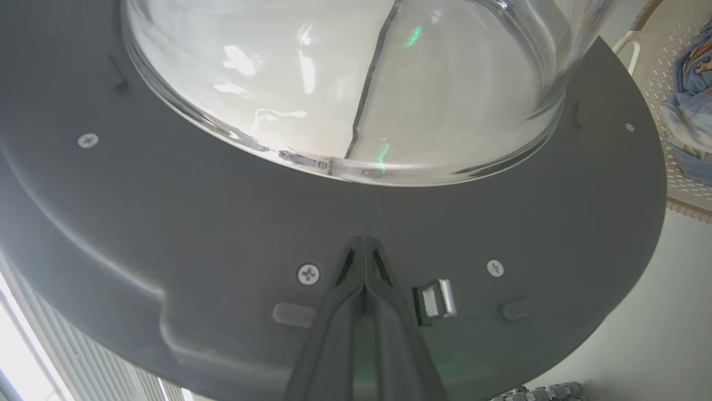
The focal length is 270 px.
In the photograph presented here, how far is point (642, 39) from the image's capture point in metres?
0.290

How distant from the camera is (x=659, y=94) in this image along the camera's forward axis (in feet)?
0.985

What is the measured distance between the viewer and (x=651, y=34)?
0.931 feet
